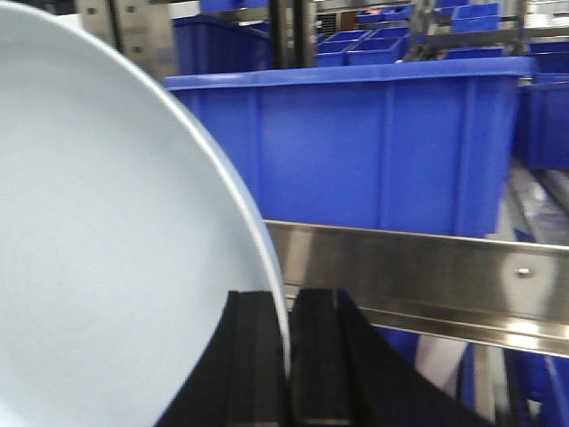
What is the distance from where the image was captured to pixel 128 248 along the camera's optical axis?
152mm

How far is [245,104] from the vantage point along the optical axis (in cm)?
45.6

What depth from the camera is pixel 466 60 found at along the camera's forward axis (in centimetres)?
35.4

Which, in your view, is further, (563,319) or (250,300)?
(563,319)

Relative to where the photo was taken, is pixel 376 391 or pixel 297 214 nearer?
pixel 376 391

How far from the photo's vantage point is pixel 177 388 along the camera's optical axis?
0.15 meters

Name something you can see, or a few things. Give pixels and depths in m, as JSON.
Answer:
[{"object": "plate", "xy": [103, 241], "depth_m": 0.154}, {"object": "large blue bin", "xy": [373, 151], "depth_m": 0.399}, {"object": "shelf", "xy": [499, 295], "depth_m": 0.419}]

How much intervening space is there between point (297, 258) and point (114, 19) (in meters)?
0.39

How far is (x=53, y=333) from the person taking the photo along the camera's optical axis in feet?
0.55

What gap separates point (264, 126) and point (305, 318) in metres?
0.37

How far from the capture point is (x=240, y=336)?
0.10 m

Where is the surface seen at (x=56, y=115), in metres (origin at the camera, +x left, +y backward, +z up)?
(0.074, -0.143, 0.032)

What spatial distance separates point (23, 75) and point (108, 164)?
3.9 cm

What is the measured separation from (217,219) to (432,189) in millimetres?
299

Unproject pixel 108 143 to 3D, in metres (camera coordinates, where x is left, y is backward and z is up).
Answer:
(0.056, -0.140, 0.022)

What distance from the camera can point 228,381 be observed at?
3.24 inches

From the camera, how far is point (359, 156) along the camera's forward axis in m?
0.41

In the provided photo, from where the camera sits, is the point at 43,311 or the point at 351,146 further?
the point at 351,146
